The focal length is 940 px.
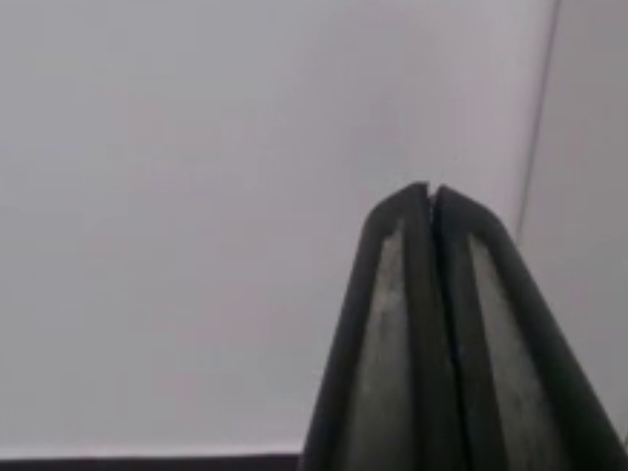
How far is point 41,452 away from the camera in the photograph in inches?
40.21

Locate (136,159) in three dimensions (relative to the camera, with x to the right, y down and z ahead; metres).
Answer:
(-0.147, -0.062, 0.780)

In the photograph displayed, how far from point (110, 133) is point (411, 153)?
246 millimetres

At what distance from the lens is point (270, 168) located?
787 mm

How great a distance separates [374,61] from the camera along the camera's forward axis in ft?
2.38

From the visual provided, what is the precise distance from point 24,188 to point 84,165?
0.06m

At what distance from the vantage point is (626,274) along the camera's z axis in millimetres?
539

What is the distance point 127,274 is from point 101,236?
47mm

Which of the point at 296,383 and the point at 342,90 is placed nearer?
the point at 342,90

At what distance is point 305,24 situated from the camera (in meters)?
0.71

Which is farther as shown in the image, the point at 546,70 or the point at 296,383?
the point at 296,383

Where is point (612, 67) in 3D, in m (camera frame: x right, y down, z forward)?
(0.179, -0.101, 0.556)

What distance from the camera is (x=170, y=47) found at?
0.72 metres

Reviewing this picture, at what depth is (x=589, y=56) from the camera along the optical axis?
1.972 ft

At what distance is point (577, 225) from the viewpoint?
2.084 ft

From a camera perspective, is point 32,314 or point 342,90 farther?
point 32,314

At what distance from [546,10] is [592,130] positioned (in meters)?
0.14

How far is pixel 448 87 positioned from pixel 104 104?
27.2 centimetres

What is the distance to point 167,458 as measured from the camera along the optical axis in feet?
3.36

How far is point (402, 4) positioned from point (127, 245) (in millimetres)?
326

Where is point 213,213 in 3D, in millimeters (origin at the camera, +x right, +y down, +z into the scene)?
(-88, -18, 817)
